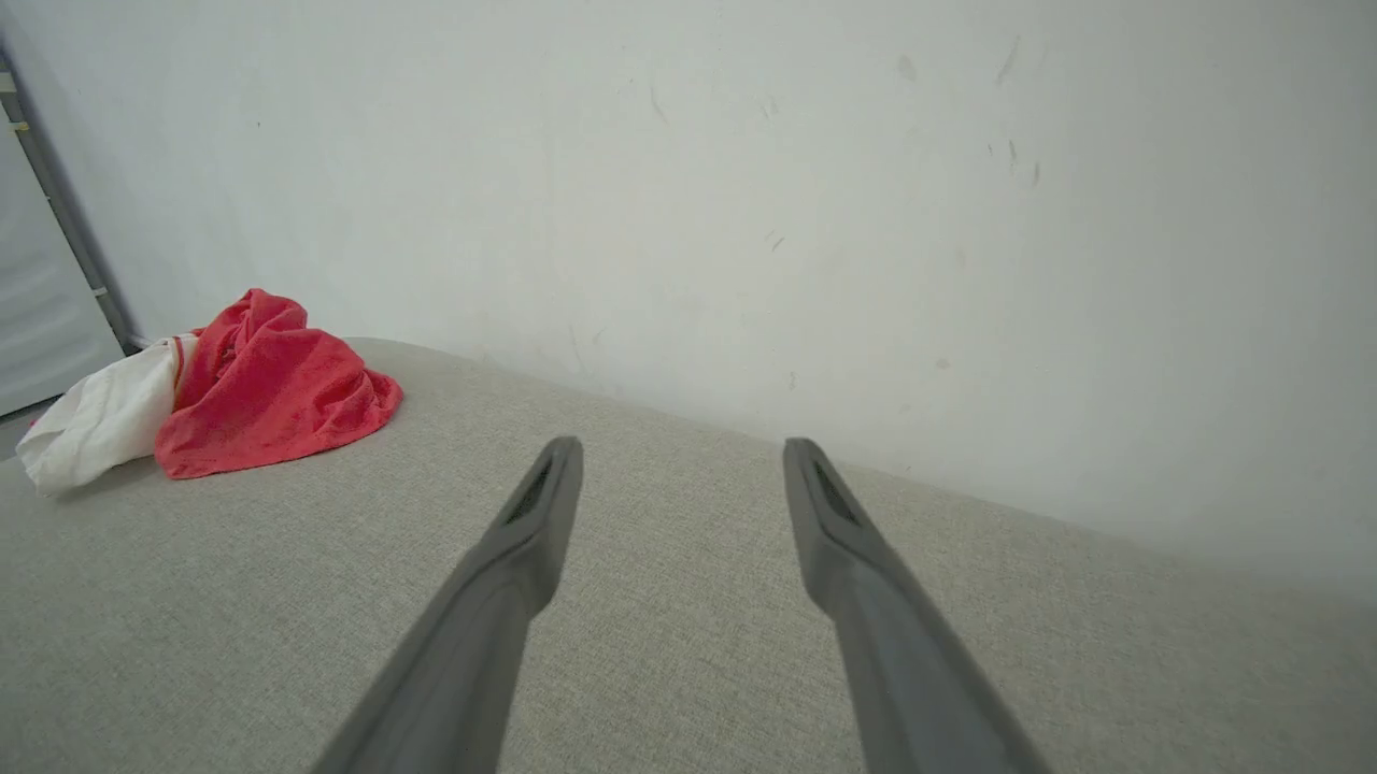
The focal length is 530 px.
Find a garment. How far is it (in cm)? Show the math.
Location: (284, 399)
Edges: (217, 472), (327, 333)
Apparent span = √((327 − 217)² + (472 − 333)²) = 177 px
Real span ≈ 12.6 cm
Depth = focal length × real span ÷ apparent span = 530 × 12.6 ÷ 177 = 37.7 cm
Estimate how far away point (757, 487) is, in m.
0.351
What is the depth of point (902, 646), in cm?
6.5
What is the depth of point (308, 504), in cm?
31.1
